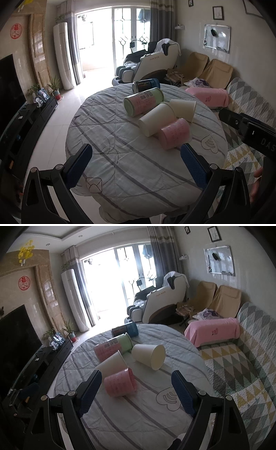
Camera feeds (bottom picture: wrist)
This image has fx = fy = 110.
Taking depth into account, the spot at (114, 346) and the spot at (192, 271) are 7.9 ft apart.
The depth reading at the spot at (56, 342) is 5.1 ft.
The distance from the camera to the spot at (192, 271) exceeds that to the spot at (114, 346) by 4.3 ft.
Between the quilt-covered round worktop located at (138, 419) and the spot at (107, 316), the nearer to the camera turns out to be the quilt-covered round worktop located at (138, 419).
